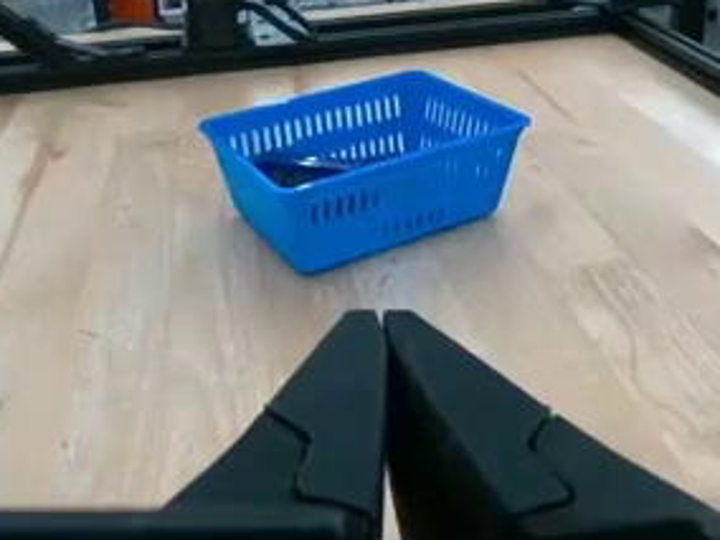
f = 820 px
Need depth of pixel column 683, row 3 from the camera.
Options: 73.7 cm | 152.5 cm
73.7 cm
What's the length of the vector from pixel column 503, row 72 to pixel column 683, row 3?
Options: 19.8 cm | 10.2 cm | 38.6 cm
19.8 cm
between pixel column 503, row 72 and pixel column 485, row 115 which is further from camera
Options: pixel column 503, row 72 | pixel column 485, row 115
pixel column 503, row 72
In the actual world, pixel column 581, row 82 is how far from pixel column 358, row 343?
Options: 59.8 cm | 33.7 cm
59.8 cm
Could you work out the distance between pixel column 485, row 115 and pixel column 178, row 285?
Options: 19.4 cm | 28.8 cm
19.4 cm
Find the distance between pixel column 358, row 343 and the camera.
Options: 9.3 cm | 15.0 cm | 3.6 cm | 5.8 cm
9.3 cm
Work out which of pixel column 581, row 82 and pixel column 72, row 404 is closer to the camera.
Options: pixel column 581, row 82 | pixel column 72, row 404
pixel column 72, row 404
